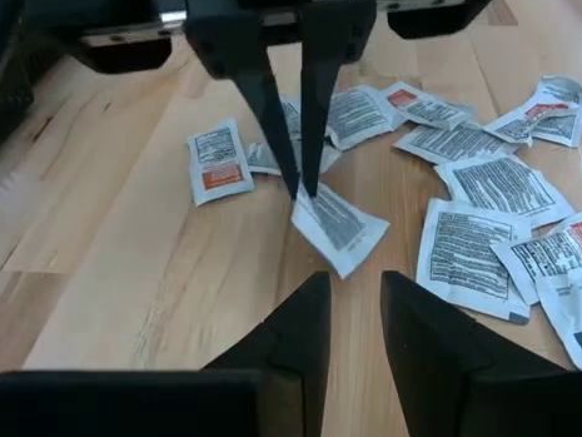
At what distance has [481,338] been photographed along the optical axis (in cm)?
6.6

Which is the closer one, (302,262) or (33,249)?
(302,262)

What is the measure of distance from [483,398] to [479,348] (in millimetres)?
12

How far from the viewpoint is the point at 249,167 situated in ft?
0.770

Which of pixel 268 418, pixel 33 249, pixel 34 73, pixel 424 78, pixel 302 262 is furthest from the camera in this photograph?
pixel 34 73

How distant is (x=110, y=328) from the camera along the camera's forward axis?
177 mm

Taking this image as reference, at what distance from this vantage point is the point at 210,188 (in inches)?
8.86

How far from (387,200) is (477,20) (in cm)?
23.0

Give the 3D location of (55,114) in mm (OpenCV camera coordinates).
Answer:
(-165, -73, 296)

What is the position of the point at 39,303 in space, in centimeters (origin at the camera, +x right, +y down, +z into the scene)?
(-11.3, 3.8, 19.0)

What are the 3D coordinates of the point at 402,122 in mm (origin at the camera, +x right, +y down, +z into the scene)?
(69, -60, 247)

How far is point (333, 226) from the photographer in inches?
7.83

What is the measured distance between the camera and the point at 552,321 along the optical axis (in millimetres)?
152

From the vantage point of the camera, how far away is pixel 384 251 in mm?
188

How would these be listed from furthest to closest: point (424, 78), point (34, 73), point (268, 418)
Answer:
point (34, 73)
point (424, 78)
point (268, 418)

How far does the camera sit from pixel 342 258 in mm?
186

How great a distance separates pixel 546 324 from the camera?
15.4cm

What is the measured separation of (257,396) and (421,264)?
0.507 ft

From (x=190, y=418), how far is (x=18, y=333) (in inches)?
7.19

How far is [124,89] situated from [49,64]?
8.0cm

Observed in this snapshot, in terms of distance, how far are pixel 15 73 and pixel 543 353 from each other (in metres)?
0.340

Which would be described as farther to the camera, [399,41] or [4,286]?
[399,41]

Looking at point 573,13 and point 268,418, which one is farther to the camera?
point 573,13
